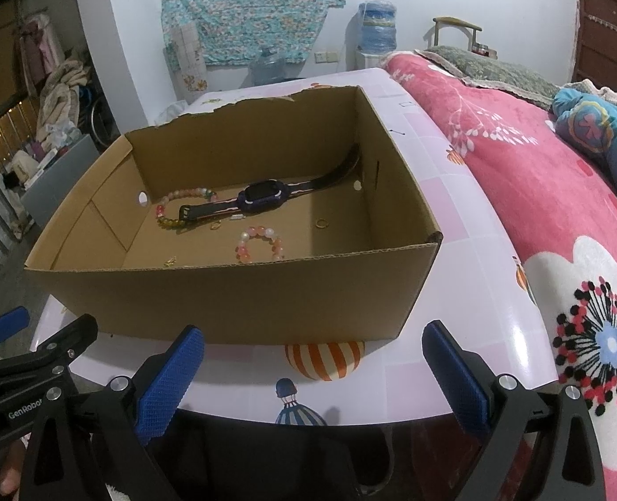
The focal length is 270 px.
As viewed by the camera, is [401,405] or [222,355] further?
[222,355]

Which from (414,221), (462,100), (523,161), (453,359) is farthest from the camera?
(462,100)

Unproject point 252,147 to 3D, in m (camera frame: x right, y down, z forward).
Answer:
(-0.065, -0.118, 0.295)

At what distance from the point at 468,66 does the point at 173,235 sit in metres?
0.761

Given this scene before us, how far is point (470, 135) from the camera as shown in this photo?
0.326m

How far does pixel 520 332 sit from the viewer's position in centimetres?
15.5

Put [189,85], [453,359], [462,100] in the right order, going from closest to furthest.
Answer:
1. [453,359]
2. [462,100]
3. [189,85]

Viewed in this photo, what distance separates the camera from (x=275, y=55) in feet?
5.087

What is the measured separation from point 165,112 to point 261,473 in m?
1.980

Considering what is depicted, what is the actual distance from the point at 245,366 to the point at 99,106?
89.66 inches

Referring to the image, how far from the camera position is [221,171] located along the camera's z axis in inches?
12.47

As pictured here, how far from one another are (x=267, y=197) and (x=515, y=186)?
0.286m

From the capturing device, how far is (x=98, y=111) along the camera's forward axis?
1.397 m

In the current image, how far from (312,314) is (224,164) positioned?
0.776ft

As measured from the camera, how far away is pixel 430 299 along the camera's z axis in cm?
20.0

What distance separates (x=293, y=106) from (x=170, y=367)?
26.5 cm

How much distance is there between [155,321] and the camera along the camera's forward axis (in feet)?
0.548

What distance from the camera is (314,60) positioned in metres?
1.665

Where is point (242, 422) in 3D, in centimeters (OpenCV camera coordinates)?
(-4.8, 12.4, 16.4)

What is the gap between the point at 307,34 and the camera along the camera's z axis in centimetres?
148.7

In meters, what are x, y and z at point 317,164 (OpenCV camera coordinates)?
(0.010, -0.102, 0.312)

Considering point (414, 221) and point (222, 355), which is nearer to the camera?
point (414, 221)

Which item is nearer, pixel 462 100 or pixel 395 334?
pixel 395 334
